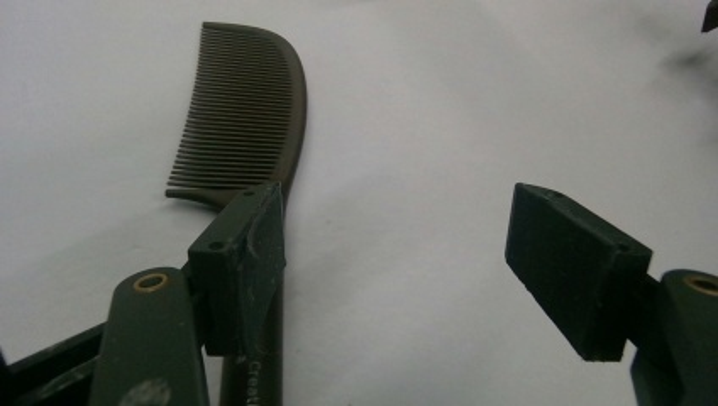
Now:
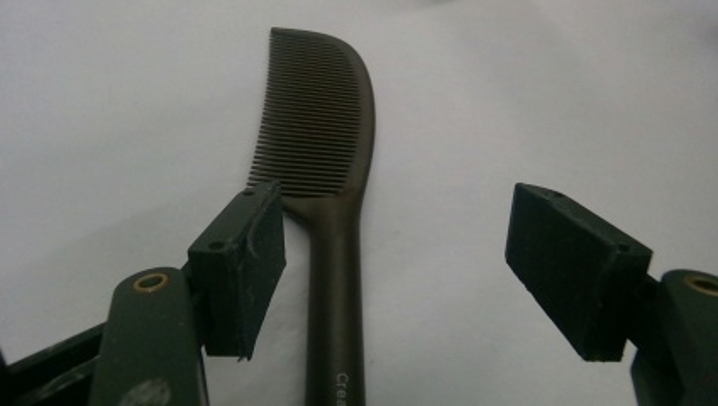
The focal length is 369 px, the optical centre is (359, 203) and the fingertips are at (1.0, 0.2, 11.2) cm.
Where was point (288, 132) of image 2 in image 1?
[215, 126]
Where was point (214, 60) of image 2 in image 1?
[140, 55]
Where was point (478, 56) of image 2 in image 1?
[418, 50]
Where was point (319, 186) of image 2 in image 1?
[244, 180]
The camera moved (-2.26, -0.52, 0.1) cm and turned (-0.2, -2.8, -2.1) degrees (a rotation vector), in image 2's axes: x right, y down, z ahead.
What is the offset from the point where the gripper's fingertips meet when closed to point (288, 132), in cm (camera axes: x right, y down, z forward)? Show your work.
Same point in image 1: (215, 126)
Lens distortion: small
Without the rotation = (215, 126) rotated by (0.2, 2.8, 2.1) degrees = (238, 121)
Parallax in x = 238 − 288 = -50 px
Pixels from centre = 238 − 359 = -121 px
Depth = (focal length × move right − pixels from centre × move ahead) / parallax = (369 × (-2.26) − (-121) × 0.1) / (-50) = (-833.94 − (-12.1)) / (-50) = -821.84 / (-50) = 16.4 cm
Right of the camera = (x − centre x) × depth / focal length = (288 − 359) × 16.4 / 369 = -3.2 cm
Down from the camera = (y − centre y) × depth / focal length = (132 − 203) × 16.4 / 369 = -3.2 cm
From the fingertips = (right, down, depth) − fingertips = (-3.2, -3.2, 16.4) − (1.0, 0.2, 11.2) = (-4.2, -3.4, 5.2) cm
Between the fingers? no
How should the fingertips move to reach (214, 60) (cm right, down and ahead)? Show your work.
Same point in image 1: (140, 55)
Lens distortion: small
Without the rotation = (140, 55) rotated by (0.2, 2.8, 2.1) degrees = (169, 50)
Parallax in x = 169 − 214 = -45 px
Pixels from centre = 169 − 359 = -190 px
Depth = (focal length × move right − pixels from centre × move ahead) / parallax = (369 × (-2.26) − (-190) × 0.1) / (-45) = (-833.94 − (-19)) / (-45) = -814.94 / (-45) = 18.1 cm
Right of the camera = (x − centre x) × depth / focal length = (214 − 359) × 18.1 / 369 = -7.1 cm
Down from the camera = (y − centre y) × depth / focal length = (60 − 203) × 18.1 / 369 = -7.0 cm
From the fingertips = (right, down, depth) − fingertips = (-7.1, -7.0, 18.1) − (1.0, 0.2, 11.2) = (-8.1, -7.2, 6.9) cm
Between the fingers? no
